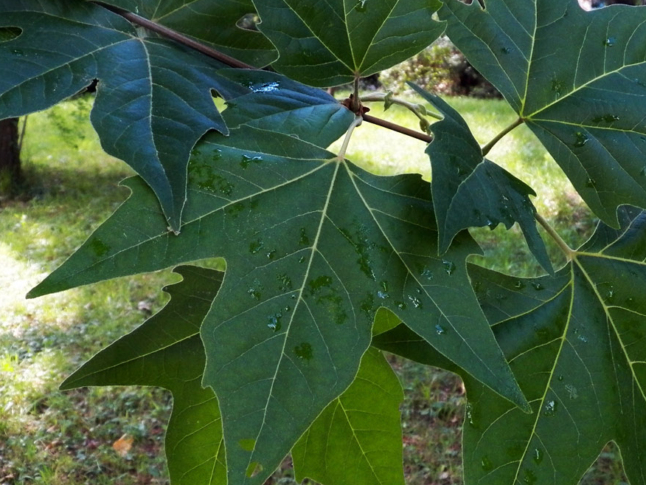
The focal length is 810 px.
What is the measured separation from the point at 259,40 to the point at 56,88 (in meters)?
0.19

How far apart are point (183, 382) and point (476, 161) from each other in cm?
31

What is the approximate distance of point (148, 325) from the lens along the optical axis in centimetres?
66

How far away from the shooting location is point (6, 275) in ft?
16.7

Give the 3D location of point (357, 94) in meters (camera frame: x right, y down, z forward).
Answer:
(0.03, -0.11, 0.60)

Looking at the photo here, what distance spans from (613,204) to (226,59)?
12.4 inches

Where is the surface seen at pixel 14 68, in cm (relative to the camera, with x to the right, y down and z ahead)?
(-20, -11, 53)

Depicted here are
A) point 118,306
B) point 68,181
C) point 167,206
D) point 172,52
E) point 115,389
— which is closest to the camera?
point 167,206

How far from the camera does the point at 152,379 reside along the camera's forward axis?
69cm

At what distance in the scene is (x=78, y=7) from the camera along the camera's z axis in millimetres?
612

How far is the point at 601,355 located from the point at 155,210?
1.24ft

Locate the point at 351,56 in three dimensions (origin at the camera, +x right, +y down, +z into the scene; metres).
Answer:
(0.02, -0.14, 0.62)

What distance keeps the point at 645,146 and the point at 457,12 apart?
0.60ft

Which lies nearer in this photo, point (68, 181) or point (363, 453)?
point (363, 453)

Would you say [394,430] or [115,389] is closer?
[394,430]

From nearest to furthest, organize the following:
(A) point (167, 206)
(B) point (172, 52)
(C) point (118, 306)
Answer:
(A) point (167, 206), (B) point (172, 52), (C) point (118, 306)

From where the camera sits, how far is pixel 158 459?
3.66 m

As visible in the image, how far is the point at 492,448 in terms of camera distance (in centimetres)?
61

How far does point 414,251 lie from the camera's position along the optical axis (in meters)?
0.54

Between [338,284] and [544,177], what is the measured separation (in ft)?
20.4

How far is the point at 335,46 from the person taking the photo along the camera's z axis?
2.03ft

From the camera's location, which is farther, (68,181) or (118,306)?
(68,181)

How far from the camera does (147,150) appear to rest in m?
0.52
